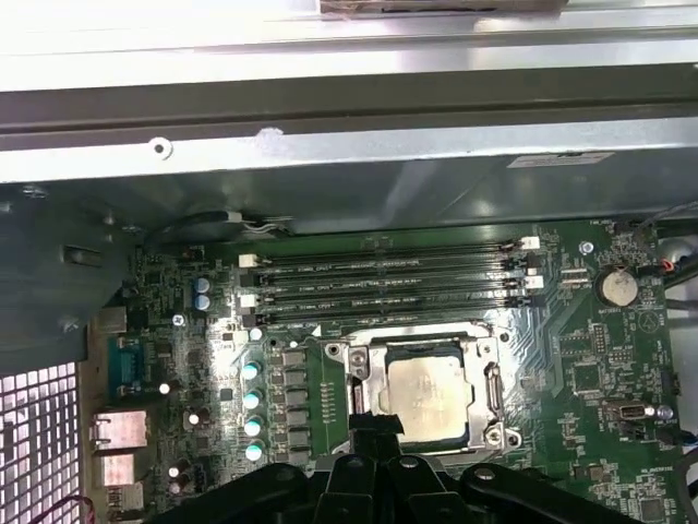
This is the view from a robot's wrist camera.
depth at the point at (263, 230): 22.5 cm
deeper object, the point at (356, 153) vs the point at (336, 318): the point at (336, 318)
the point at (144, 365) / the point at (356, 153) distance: 19.7 cm
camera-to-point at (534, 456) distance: 23.7 cm
